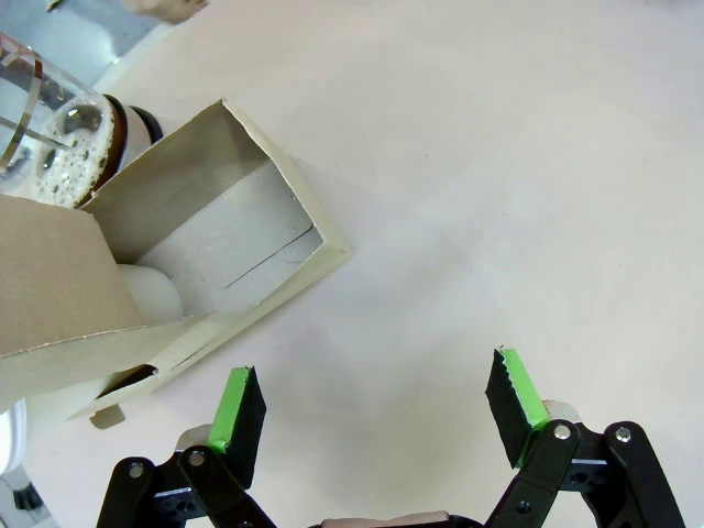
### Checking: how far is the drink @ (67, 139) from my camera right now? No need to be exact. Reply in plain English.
In camera coordinates, the drink @ (67, 139) has a depth of 168 mm.

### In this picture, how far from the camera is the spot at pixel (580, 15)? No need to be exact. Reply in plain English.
Along the camera's viewing axis, the spot at pixel (580, 15) is 230 mm out.

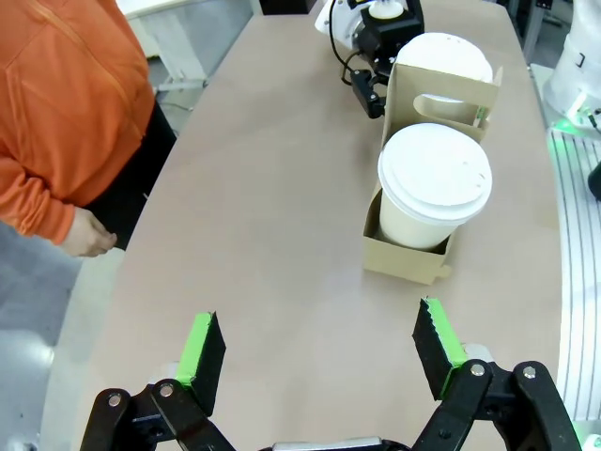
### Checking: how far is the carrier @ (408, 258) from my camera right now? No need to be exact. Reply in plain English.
In camera coordinates, the carrier @ (408, 258) has a depth of 328 mm.

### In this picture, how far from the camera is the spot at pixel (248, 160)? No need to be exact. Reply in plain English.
Along the camera's viewing axis, the spot at pixel (248, 160) is 503 mm out.

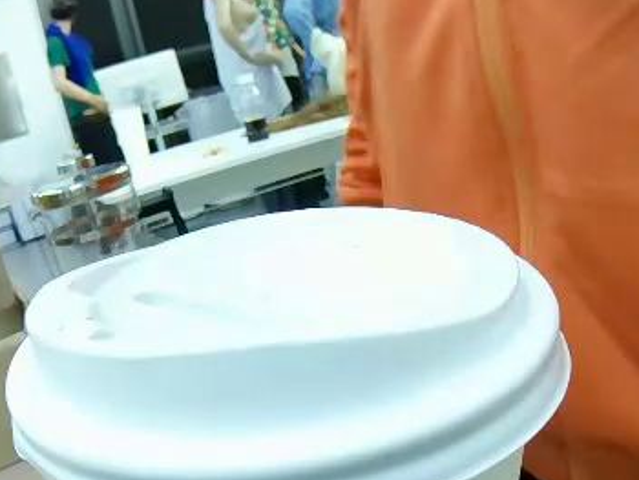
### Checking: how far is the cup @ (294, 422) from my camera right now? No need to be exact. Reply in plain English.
In camera coordinates, the cup @ (294, 422) has a depth of 69 mm.

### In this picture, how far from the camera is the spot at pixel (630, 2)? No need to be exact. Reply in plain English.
Along the camera's viewing axis, the spot at pixel (630, 2) is 220 mm out.

